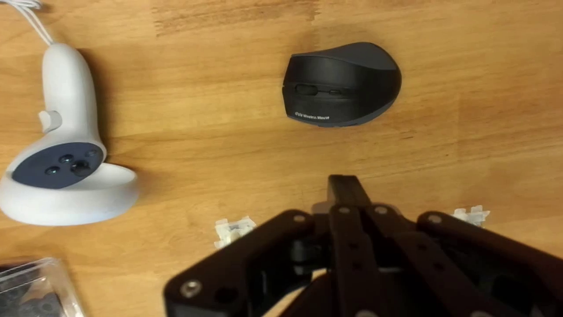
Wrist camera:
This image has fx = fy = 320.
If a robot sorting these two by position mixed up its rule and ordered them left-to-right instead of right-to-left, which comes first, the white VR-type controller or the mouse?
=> the white VR-type controller
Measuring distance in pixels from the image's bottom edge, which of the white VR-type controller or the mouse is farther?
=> the mouse
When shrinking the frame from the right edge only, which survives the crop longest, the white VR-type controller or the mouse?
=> the white VR-type controller
